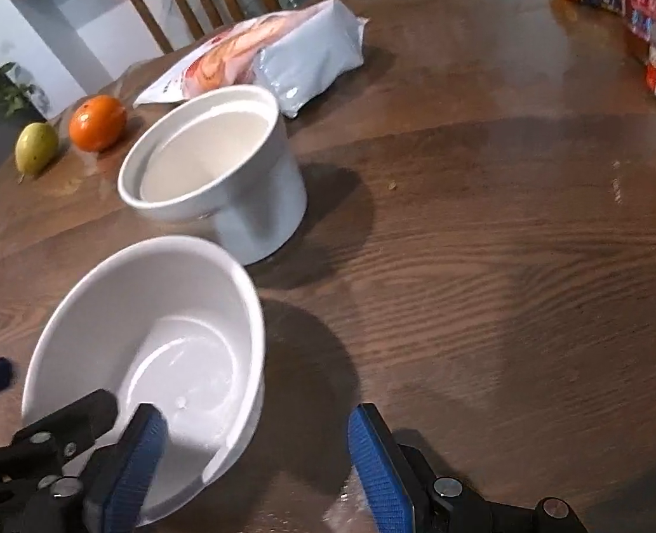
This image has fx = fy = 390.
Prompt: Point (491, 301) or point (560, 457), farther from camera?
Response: point (491, 301)

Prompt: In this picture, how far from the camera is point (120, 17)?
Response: 101.0 cm

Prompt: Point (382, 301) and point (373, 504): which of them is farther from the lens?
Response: point (382, 301)

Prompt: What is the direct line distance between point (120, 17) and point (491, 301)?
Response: 143.6 cm

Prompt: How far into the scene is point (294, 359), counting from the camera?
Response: 15.9 cm

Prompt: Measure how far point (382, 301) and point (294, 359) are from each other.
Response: 4.4 cm

